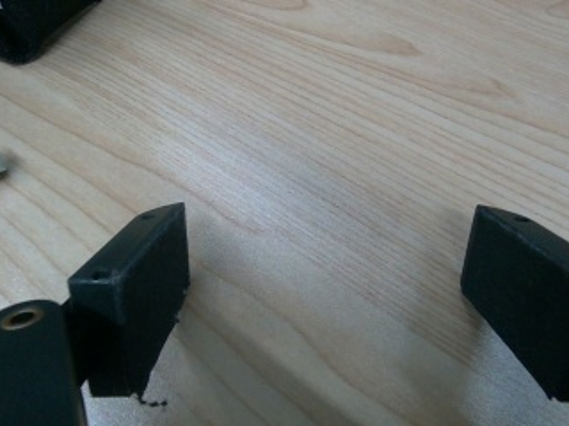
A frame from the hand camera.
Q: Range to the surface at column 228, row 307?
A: 10.1 cm
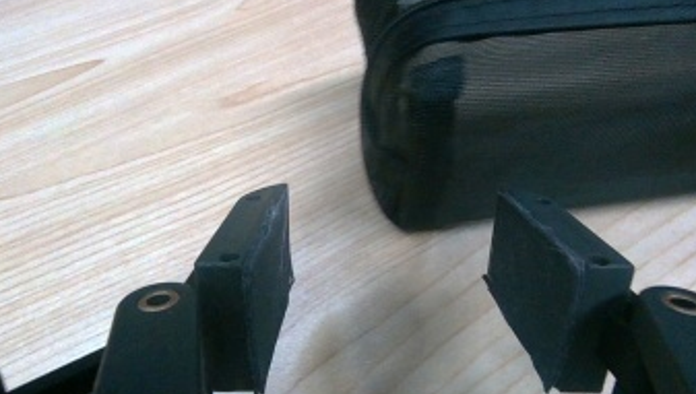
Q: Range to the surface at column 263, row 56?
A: 19.3 cm
